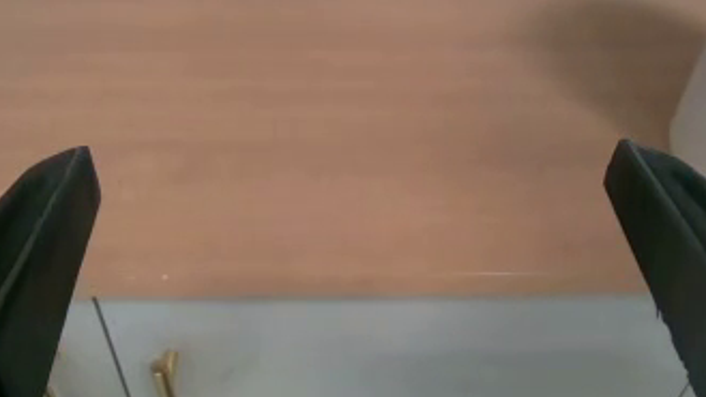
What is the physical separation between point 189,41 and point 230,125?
12.2cm

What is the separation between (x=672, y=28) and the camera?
60.0 cm

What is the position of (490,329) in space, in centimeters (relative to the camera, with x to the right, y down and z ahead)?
(8.1, 7.9, 43.0)

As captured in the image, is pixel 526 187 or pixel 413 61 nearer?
pixel 526 187

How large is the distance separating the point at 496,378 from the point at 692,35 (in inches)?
13.03

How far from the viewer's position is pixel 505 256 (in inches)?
15.88

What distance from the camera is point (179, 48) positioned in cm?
55.6

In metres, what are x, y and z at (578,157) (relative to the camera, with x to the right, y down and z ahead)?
(0.145, -0.027, 0.469)

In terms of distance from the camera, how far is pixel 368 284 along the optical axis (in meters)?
0.389

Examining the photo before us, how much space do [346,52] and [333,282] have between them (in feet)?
0.765

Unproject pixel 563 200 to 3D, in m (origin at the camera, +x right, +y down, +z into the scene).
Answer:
(0.127, 0.001, 0.439)

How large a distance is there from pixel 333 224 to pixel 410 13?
0.263m

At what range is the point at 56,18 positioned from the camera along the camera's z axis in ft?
1.930

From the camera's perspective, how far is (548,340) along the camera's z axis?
447 mm

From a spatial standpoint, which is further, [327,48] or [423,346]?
[327,48]

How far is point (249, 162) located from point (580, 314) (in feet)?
0.733

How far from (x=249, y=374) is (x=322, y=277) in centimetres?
10.6

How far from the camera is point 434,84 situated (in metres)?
0.528

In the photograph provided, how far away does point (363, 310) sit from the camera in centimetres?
39.7

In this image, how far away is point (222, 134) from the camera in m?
0.478
